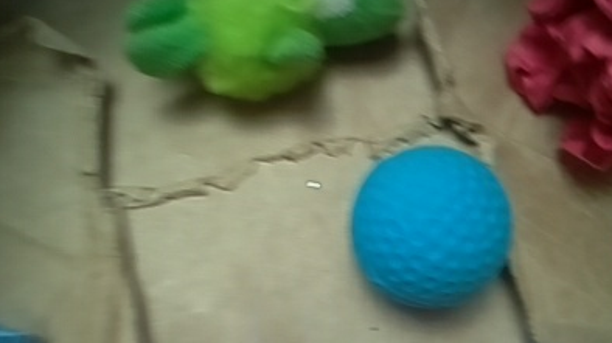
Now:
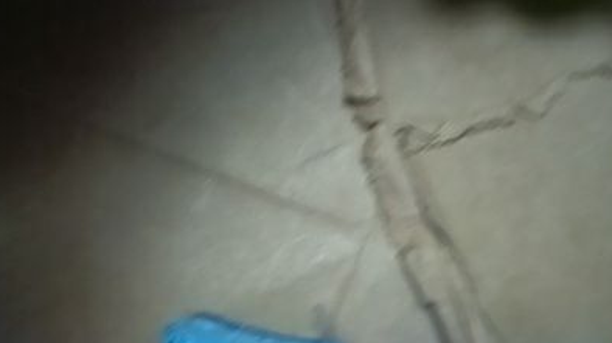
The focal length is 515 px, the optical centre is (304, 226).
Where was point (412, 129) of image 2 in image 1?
[123, 195]
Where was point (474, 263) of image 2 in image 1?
[157, 292]
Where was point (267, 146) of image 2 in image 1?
[22, 200]
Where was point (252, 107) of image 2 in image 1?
[17, 173]
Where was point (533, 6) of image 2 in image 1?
[237, 109]
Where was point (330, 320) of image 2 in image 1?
[43, 324]
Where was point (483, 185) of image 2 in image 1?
[175, 236]
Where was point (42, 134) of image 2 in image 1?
out of view
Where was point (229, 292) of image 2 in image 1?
out of view
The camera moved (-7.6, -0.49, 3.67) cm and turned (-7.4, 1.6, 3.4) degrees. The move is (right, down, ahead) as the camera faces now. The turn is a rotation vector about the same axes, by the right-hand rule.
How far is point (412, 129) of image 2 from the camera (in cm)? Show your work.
Same point in image 1: (123, 195)
Lens distortion: small
Corrected for the turn = (123, 195) rotated by (7.4, -1.6, -3.4) degrees = (100, 138)
Shift in x = 100 - 412 = -312 px
Pixels from centre = 100 - 304 = -204 px
Depth = (focal length * move right - pixels from centre * move ahead) / shift = (515 * (-7.6) - (-204) * 3.67) / (-312) = (-3914 - (-748.68)) / (-312) = -3165.32 / (-312) = 10.1 cm
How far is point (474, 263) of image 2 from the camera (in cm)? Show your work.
Same point in image 1: (157, 292)
Lens distortion: small
Corrected for the turn = (157, 292) rotated by (7.4, -1.6, -3.4) degrees = (145, 234)
Shift in x = 145 - 474 = -329 px
Pixels from centre = 145 - 304 = -159 px
Depth = (focal length * move right - pixels from centre * move ahead) / shift = (515 * (-7.6) - (-159) * 3.67) / (-329) = (-3914 - (-583.53)) / (-329) = -3330.47 / (-329) = 10.1 cm
